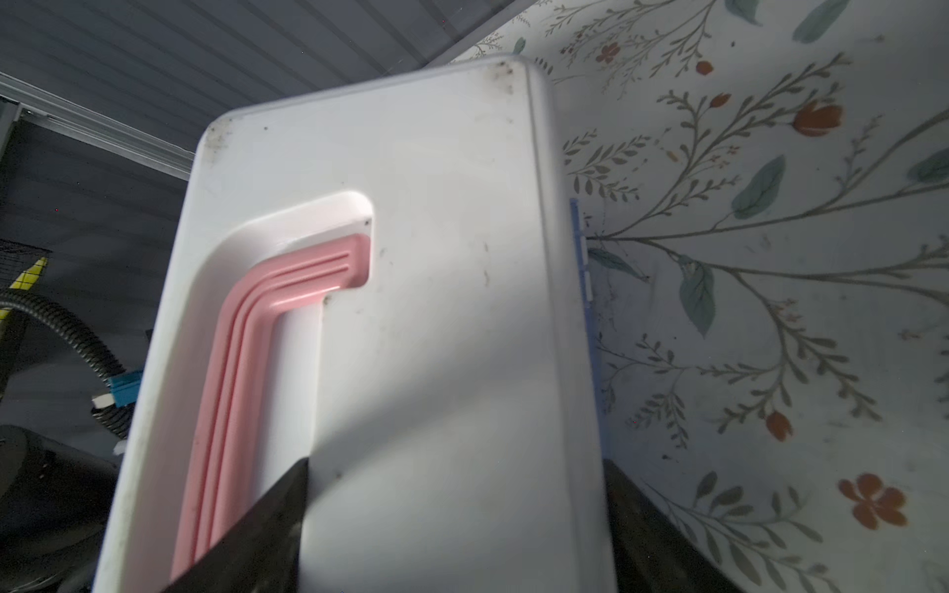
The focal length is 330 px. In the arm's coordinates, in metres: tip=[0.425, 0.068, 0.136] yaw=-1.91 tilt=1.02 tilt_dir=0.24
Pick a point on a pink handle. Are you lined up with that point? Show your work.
Pink handle: pixel (241, 369)
Spot straight below the gripper: (453, 479)
Gap right in the image ≈ -0.045 m
Gap up in the image ≈ 0.029 m
Image right, in the arm's axes = (cos(yaw), sin(yaw)) = (cos(-1.91), sin(-1.91)) = (-0.333, -0.943)
Image up, in the arm's axes = (-sin(yaw), cos(yaw)) = (0.943, -0.333)
Move = gap right * image right + gap up * image up = -0.045 * (-0.333, -0.943) + 0.029 * (0.943, -0.333) = (0.042, 0.033) m
Goal = tip + move = (0.425, 0.068) + (0.042, 0.033) = (0.467, 0.101) m
Length of the move = sqrt(0.042^2 + 0.033^2) = 0.053 m
Lined up (within 0.02 m)? 0.053 >= 0.02, so no
